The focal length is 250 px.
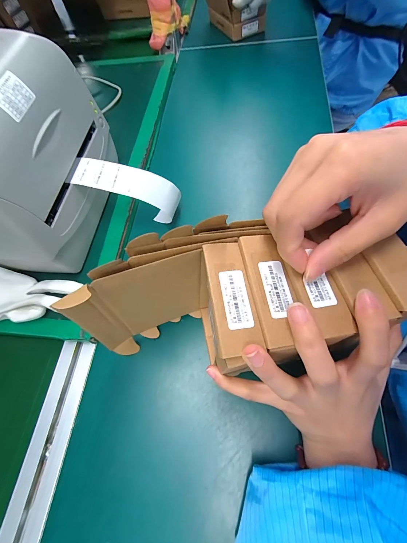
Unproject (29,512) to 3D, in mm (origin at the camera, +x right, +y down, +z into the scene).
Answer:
(-163, 226, 238)

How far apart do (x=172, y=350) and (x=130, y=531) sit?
6.05 inches

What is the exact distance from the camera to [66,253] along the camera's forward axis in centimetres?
28.6

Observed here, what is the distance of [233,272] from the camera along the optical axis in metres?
0.171

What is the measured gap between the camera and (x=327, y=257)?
0.489 ft

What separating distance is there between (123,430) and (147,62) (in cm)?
65.3

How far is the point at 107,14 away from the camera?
0.611m

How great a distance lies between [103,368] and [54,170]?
0.222 metres

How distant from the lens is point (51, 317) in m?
0.296

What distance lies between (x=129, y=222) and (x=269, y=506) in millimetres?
331

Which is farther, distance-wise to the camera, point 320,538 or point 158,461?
point 158,461

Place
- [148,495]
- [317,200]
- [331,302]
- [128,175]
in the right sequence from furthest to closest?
[128,175], [148,495], [331,302], [317,200]

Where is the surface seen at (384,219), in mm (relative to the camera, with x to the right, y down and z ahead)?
(99, -29, 139)

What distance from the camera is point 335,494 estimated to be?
0.165 m

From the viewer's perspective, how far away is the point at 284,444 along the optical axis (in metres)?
0.239

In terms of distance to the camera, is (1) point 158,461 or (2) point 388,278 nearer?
(2) point 388,278

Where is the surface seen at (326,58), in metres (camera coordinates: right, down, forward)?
(0.291, -0.504, 0.603)

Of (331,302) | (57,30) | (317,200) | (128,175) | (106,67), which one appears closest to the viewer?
(317,200)

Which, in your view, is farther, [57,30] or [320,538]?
[57,30]

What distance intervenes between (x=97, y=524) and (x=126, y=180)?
1.116ft

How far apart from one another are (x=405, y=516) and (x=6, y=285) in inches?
16.27

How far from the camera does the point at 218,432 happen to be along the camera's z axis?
0.245m

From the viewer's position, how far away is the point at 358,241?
144 millimetres
